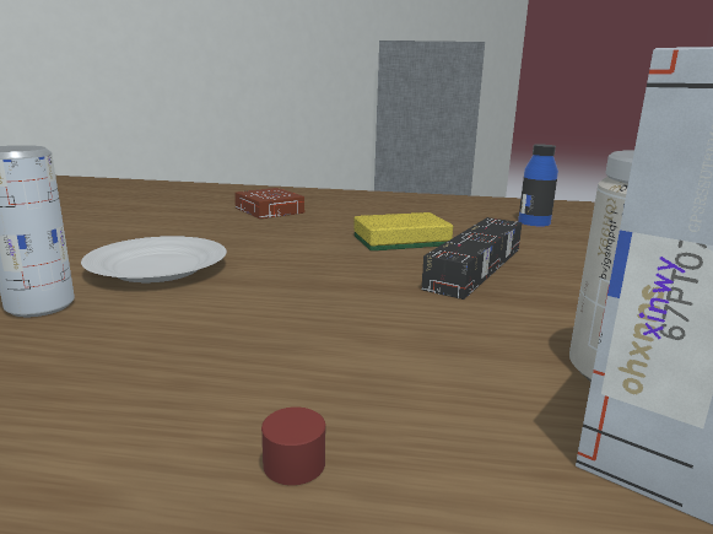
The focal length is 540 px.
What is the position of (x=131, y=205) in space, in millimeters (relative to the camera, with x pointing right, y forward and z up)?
(-352, 837, 96)

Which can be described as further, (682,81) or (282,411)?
(282,411)

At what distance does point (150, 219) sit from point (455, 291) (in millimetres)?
473

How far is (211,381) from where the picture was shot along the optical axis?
1.161 feet

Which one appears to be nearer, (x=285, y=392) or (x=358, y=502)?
(x=358, y=502)

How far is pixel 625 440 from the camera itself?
0.860 ft

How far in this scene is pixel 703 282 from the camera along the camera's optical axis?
0.738ft

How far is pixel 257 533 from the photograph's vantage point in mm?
236

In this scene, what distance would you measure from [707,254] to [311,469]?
20.2 cm

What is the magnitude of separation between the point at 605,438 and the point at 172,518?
211 mm

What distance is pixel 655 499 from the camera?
260 mm

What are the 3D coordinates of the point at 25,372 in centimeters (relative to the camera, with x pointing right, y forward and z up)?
(-22.2, 35.8, -7.1)

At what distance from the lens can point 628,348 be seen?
9.86 inches

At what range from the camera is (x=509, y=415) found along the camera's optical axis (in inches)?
12.80

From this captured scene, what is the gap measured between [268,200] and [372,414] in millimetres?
505

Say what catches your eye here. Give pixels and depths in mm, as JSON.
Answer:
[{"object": "plate", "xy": [154, 258], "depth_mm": 580}, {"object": "bottle", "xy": [539, 187], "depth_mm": 756}, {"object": "box", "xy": [470, 258], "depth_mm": 502}, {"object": "cylinder", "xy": [293, 446], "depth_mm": 256}]

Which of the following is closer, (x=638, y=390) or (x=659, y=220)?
(x=659, y=220)

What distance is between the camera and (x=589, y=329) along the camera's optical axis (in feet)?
1.160
